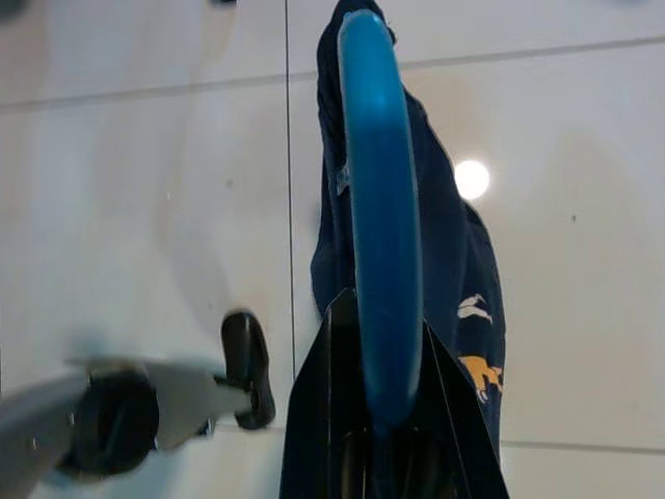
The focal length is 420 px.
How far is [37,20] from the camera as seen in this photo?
2.767ft

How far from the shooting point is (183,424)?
0.438 m

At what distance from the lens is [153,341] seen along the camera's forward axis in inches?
28.20

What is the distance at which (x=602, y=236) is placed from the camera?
0.589m

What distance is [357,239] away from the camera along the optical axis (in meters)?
0.067

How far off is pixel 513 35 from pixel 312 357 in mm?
684

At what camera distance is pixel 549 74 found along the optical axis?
1.986 ft

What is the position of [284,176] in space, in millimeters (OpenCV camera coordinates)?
(-78, -105, 668)

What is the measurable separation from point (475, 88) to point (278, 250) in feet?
1.263

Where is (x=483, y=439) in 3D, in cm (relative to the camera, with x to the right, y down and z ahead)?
(2.3, 3.1, 6.4)

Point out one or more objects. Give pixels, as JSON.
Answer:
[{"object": "blue plastic hanger", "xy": [380, 208]}]

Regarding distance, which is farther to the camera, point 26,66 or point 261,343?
point 26,66

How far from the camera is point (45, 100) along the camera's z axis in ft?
2.701

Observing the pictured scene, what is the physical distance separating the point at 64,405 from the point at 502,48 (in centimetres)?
68.8

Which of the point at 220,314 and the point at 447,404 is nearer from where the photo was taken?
the point at 447,404

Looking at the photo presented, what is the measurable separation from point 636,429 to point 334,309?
0.705 m

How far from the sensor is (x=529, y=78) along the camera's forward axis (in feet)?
1.999

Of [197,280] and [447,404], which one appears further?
[197,280]
